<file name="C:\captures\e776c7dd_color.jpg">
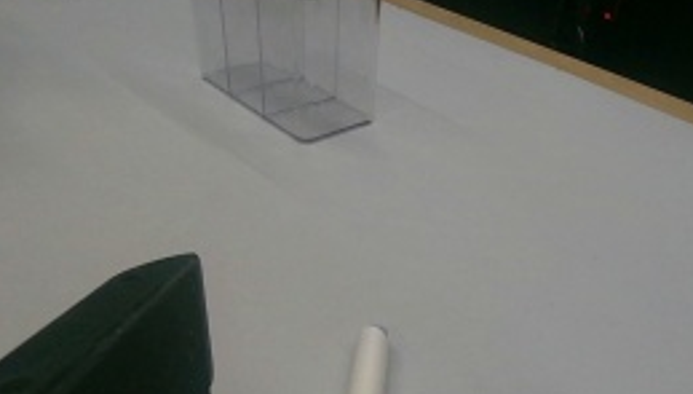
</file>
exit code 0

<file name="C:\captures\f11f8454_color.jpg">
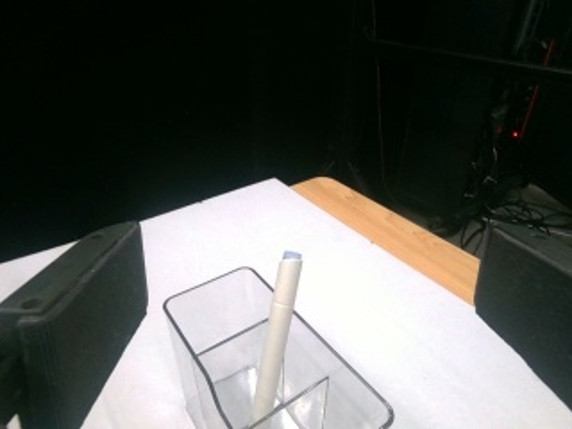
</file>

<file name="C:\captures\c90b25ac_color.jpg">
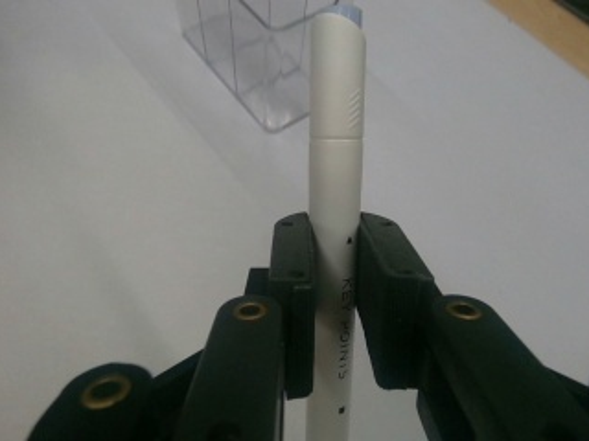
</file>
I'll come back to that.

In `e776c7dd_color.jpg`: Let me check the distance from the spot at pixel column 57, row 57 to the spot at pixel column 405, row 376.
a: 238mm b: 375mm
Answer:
b: 375mm
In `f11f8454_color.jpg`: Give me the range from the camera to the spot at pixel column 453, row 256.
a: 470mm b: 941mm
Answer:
a: 470mm
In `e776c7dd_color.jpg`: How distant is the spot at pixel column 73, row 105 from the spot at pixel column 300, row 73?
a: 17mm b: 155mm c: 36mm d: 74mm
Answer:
b: 155mm
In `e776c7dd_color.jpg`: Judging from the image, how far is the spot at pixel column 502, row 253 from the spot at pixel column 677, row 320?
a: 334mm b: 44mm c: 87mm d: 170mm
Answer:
c: 87mm
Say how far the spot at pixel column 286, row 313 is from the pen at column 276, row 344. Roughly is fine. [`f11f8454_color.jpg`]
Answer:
18mm
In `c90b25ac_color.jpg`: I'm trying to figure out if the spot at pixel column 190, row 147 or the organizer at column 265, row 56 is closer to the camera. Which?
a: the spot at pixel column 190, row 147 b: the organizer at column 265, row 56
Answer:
b: the organizer at column 265, row 56
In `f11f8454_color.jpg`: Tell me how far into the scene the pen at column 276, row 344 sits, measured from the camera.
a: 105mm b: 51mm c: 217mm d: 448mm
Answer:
c: 217mm
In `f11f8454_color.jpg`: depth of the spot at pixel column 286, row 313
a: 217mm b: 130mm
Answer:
a: 217mm
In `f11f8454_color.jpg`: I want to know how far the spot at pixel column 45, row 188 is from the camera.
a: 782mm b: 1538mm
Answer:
a: 782mm
